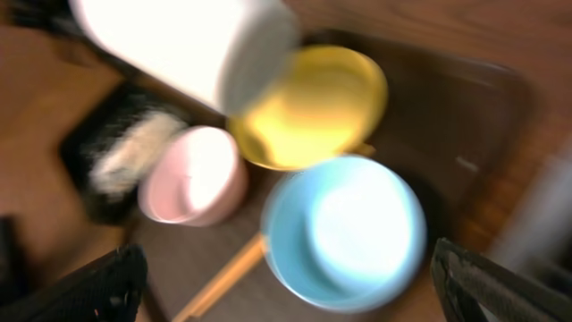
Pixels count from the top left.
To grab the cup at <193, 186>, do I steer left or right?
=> Left for the cup at <193, 186>.
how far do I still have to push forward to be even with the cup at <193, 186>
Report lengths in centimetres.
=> Approximately 24.7cm.
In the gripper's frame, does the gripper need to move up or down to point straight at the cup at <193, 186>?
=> Move down.
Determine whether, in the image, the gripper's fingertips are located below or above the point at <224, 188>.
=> The gripper's fingertips appear below the point at <224, 188> in the image.
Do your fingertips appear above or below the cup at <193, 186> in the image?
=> In the image, the fingertips are below the cup at <193, 186>.
